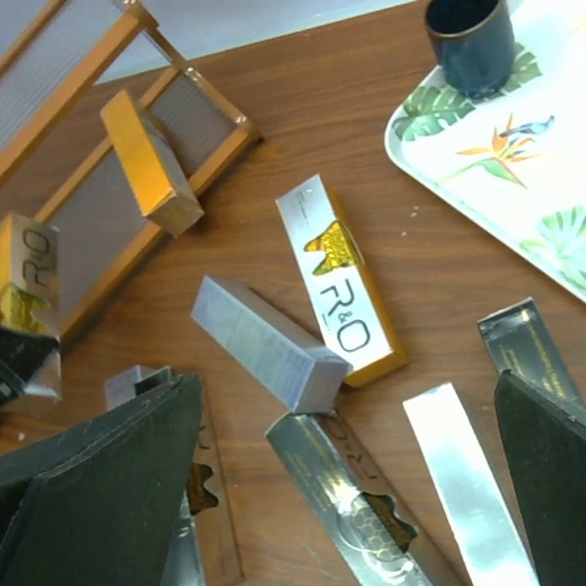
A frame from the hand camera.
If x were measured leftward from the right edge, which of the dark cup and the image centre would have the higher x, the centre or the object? The centre.
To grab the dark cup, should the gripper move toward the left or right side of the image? Right.
